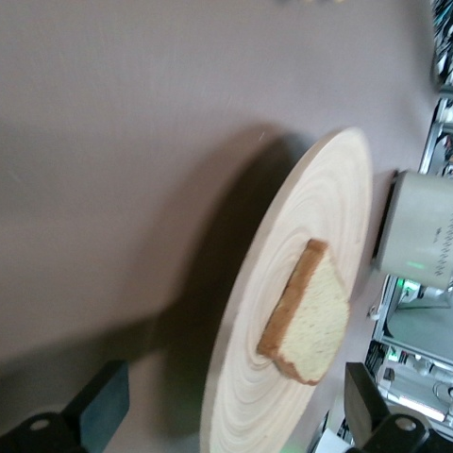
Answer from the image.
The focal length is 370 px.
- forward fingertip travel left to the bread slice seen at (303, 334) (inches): 4
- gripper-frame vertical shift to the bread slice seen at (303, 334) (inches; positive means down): 1
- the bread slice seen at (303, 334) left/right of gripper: right
